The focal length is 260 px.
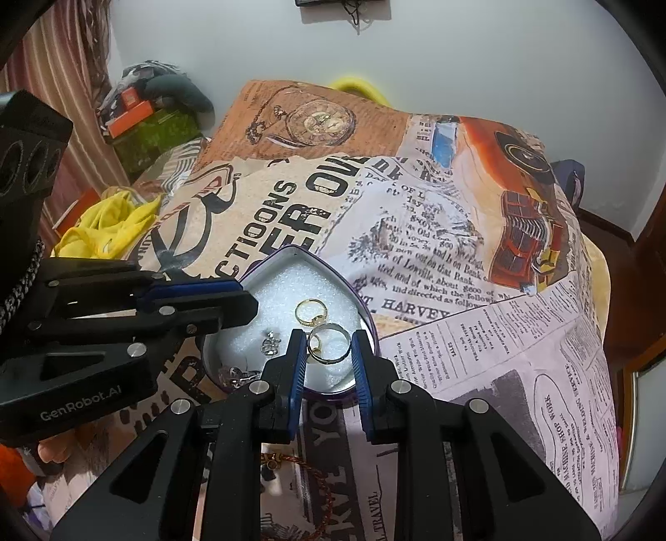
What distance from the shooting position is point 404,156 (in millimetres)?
383

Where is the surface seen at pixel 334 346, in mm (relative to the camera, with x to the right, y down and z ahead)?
(5, 39, 137)

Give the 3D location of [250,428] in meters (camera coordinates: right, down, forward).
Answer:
(-0.021, 0.043, 0.060)

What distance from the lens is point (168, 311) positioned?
91mm

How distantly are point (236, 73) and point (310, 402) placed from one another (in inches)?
62.45

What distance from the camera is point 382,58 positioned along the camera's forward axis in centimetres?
83.8

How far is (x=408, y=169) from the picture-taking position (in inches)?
12.17

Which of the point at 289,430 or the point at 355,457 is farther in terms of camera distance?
the point at 355,457

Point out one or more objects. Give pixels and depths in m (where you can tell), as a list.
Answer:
- thin gold ring [315, 349]
- stone [312, 312]: 0.153 m
- purple heart-shaped tin [291, 250]: 0.169 m
- silver ring [338, 333]
- newspaper-print cloth [458, 258]: 0.194 m
- reddish cord bracelet [310, 470]

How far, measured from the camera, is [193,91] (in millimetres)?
1086

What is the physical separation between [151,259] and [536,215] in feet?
1.48

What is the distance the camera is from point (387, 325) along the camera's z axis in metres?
0.17

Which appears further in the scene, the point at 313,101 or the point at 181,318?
the point at 313,101

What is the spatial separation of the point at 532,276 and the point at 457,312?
0.376 ft

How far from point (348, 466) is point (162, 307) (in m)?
0.12

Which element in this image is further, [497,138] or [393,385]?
[497,138]

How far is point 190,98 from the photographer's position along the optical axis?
1099 mm

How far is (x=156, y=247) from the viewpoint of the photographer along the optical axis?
0.700ft
